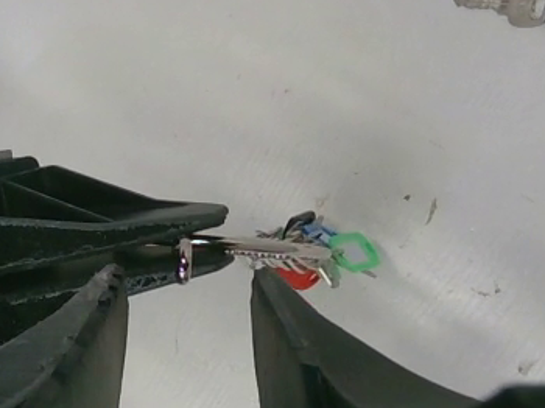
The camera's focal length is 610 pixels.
**Question:** Shifting the gripper to the camera's right: is that moving closer to the silver key at column 527, row 8? Answer in JSON.
**Answer:** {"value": "yes"}

**Question:** Suppose the silver key at column 527, row 8 moved straight down the image without any sideways drift. Would it end up in the right half of the frame? Answer in JSON.
**Answer:** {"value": "yes"}

